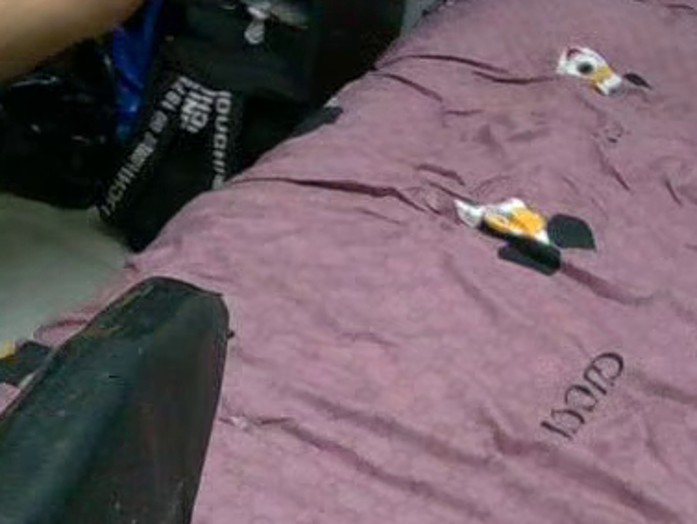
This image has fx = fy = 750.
* **the point at <134, 399> distance from viewpoint:** 7 cm.
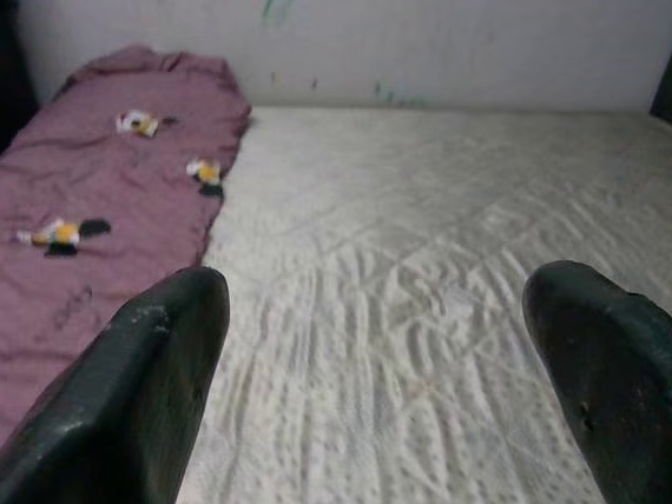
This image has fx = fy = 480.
* **the point at <2, 290> distance from viewpoint:** 68 cm.
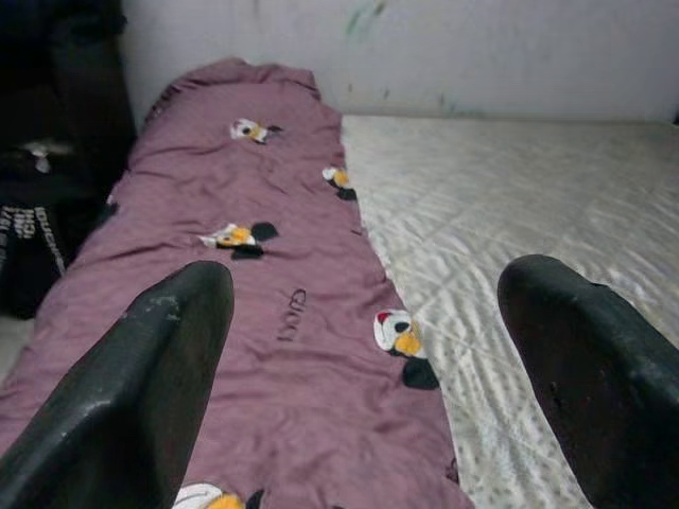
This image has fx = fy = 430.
* **the point at <431, 215> distance from viewpoint:** 90 cm.
